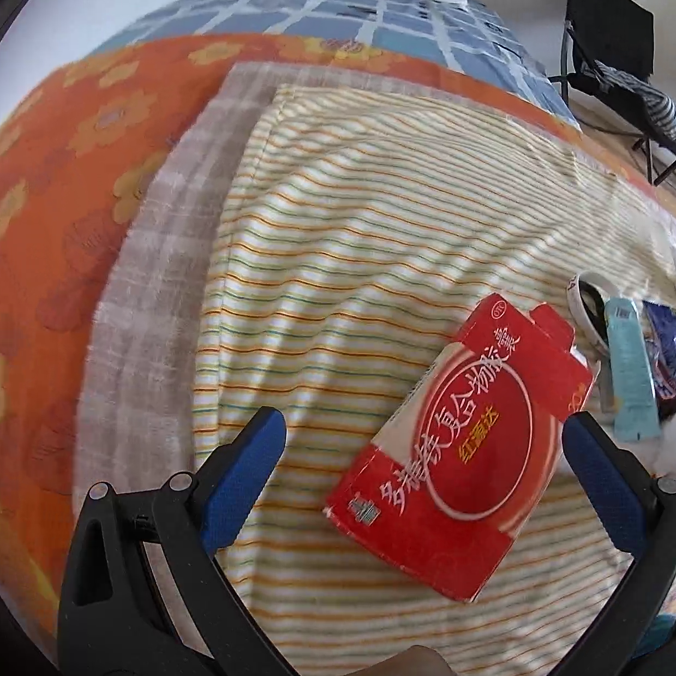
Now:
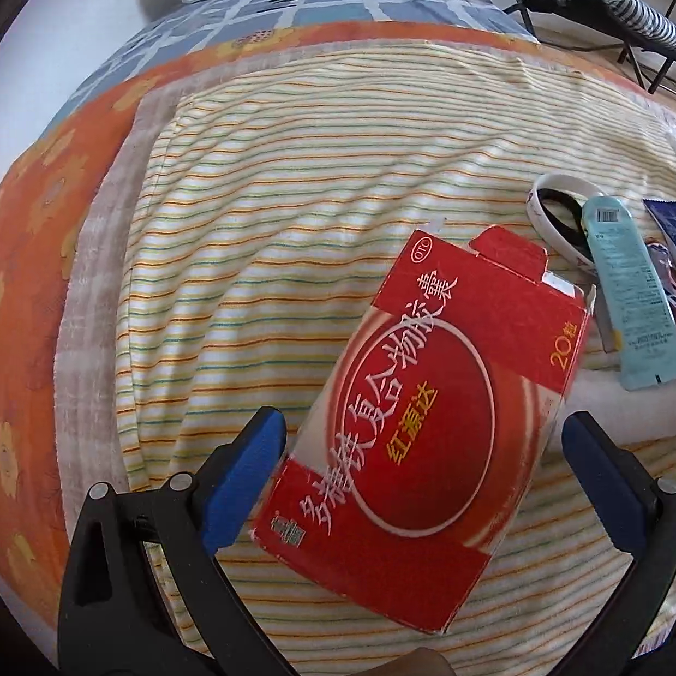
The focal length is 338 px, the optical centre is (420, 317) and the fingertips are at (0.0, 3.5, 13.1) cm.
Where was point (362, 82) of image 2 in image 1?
[453, 140]
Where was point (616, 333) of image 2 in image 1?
[616, 399]
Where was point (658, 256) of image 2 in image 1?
[650, 349]
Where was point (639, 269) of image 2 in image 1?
[637, 357]
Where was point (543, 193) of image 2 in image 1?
[580, 285]
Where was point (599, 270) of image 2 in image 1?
[611, 353]
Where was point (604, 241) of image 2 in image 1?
[618, 332]
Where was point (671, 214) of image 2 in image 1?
[662, 316]
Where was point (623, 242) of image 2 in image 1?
[630, 335]
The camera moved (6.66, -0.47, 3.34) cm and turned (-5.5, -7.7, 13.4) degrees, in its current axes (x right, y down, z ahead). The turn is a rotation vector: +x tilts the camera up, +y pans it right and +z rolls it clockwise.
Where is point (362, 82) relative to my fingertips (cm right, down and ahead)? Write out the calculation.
Same point in image 1: (453, 140)
Lens distortion: too large to triangulate
Depth ~ 20.2 cm
Right of the camera ~ -4.3 cm
Down from the camera ~ -17.3 cm
Offset = (right, down, depth) - fingertips = (-4.3, -17.3, 20.2) - (0.0, 3.5, 13.1) = (-4.3, -20.8, 7.1) cm
Between the fingers? no
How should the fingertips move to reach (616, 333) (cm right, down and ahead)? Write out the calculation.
Same point in image 1: (616, 399)
Lens distortion: too large to triangulate
Depth ~ 13.6 cm
Right of the camera ~ 9.0 cm
Down from the camera ~ 0.7 cm
Offset = (right, down, depth) - fingertips = (9.0, 0.7, 13.6) - (0.0, 3.5, 13.1) = (9.0, -2.8, 0.5) cm
Between the fingers? no
